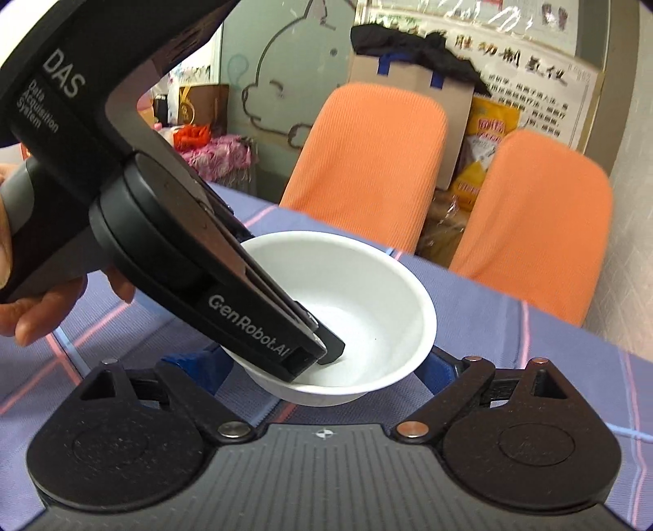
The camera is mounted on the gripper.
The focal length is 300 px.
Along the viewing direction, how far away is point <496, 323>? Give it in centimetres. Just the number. 25.4
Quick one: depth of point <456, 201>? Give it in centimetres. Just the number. 91.9
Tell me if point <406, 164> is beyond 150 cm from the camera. no
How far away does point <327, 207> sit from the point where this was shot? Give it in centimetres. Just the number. 81.1
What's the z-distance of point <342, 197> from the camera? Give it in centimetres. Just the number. 78.4
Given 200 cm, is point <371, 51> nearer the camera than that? yes
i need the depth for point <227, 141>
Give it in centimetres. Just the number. 135.1
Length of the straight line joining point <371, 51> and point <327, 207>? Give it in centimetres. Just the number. 58.7
